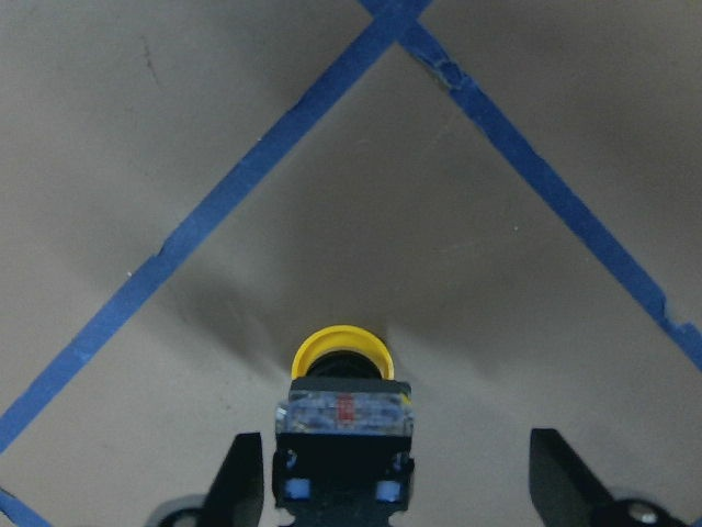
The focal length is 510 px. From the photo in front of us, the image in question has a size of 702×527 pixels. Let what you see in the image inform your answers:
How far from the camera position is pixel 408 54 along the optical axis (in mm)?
178

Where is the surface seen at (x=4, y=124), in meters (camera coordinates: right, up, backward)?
(-0.123, 0.050, -0.178)

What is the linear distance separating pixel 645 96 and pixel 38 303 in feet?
0.774

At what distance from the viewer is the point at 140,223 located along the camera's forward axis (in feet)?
0.611

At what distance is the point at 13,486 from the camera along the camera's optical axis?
0.204 meters

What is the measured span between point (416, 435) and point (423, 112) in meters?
0.125

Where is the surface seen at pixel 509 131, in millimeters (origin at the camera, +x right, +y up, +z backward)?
(56, 49, -184)

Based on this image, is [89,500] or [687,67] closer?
[687,67]

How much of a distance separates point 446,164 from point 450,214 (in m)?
0.018

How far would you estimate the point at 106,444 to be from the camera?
0.202 metres

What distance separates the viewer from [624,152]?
18.7 cm

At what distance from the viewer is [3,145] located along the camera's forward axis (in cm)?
18.0

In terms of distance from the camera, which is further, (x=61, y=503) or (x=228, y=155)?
(x=61, y=503)

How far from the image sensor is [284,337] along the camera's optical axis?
0.643 ft

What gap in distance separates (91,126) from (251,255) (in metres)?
0.072

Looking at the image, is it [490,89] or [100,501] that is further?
[100,501]

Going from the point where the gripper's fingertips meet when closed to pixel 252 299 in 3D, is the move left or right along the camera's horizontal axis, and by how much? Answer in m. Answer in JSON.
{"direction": "left", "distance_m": 0.051}

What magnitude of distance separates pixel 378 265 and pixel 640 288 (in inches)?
4.01

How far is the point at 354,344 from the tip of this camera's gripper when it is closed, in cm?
4.3

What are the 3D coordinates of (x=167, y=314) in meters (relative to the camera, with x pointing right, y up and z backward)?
(-0.071, -0.019, -0.193)

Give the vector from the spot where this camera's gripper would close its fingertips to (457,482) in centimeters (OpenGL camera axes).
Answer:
(3.1, -3.2, -5.0)

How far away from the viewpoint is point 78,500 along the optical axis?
0.206 metres

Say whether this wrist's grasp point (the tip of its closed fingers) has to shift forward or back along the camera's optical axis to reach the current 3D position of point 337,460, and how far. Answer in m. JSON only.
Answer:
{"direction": "back", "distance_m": 0.033}

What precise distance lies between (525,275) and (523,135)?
0.052 metres

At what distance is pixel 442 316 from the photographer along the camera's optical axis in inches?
7.73
